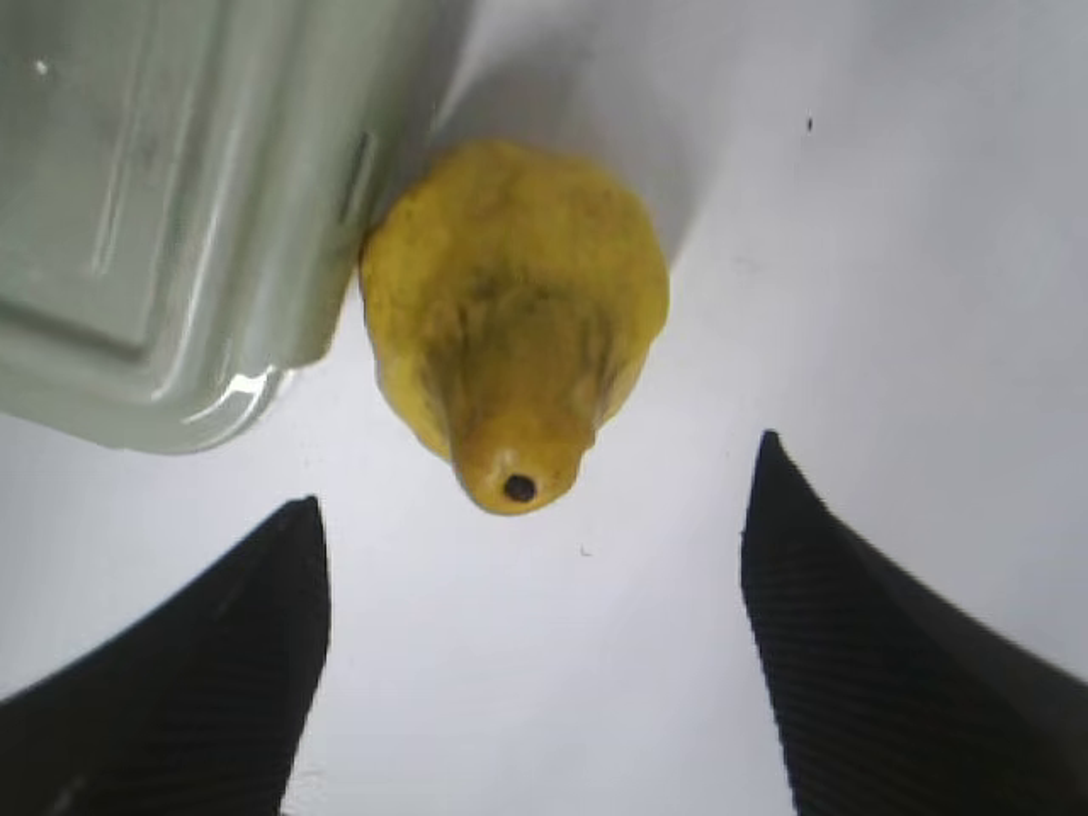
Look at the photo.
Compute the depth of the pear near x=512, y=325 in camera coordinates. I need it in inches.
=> 6.1 inches
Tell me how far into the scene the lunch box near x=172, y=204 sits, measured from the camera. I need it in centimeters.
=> 15.8 centimeters
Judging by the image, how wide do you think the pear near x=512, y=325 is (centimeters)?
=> 6.5 centimeters
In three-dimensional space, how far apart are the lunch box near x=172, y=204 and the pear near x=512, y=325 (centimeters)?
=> 6.8 centimeters
